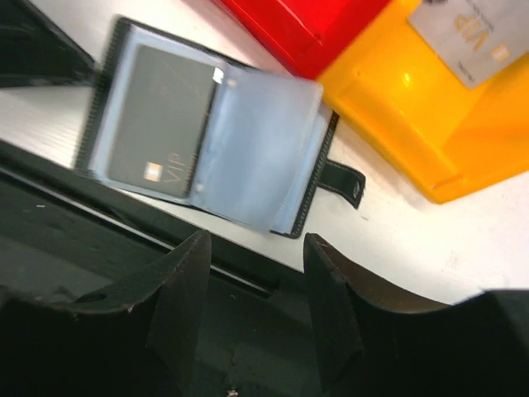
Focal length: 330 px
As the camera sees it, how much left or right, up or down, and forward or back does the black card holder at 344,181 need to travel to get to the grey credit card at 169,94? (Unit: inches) left by 4.6 / up by 2.1 / back by 1.0
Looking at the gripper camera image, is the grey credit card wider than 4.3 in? nope
